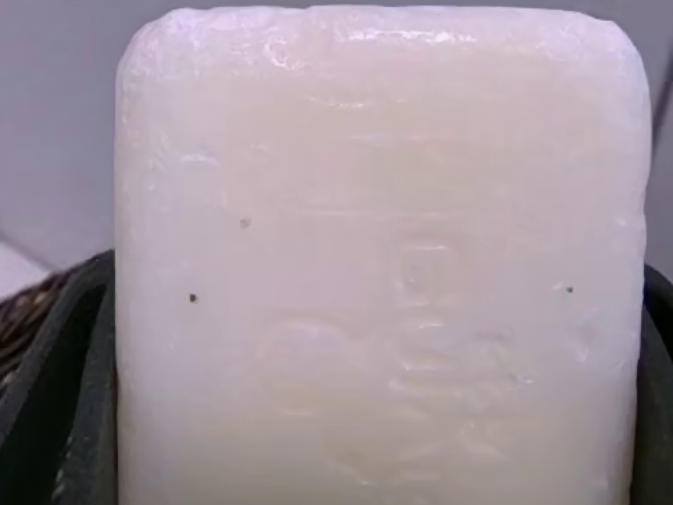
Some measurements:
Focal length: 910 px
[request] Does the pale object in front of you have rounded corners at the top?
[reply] Yes, it does.
[request] What distance separates the point at 411,440 from the camera (cm)? Tell me briefly.
[reply] Looks like 10.5 cm.
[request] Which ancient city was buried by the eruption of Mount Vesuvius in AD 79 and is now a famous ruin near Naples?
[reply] The city was Pompeii.
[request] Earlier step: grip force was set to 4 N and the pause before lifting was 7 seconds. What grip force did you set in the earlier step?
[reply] 4 N
[request] how far away is the point at 400,335 from the camera in this shot
I need it in cm. Answer in a sentence.
[reply] The camera is 10.5 cm from the point at 400,335.
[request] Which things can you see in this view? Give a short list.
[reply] White soap bar, dark gripper fingers, edge of something woven
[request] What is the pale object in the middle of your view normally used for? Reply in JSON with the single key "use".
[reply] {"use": "washing"}
